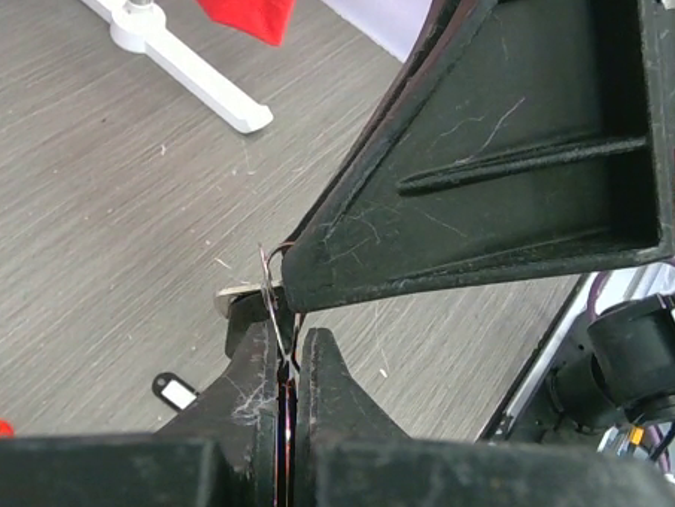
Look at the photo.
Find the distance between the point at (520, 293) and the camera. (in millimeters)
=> 602 millimeters.
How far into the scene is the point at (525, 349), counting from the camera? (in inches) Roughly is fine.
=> 22 inches.
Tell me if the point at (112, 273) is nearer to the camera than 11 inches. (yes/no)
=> No.
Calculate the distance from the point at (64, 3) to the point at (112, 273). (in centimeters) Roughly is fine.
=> 34 centimeters.
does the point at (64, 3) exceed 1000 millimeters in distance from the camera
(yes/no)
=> No.
